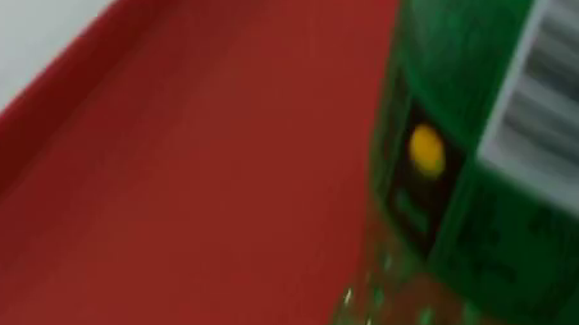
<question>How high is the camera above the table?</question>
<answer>183 mm</answer>
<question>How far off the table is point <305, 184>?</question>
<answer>0 mm</answer>
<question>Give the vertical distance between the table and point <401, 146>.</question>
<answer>113 mm</answer>
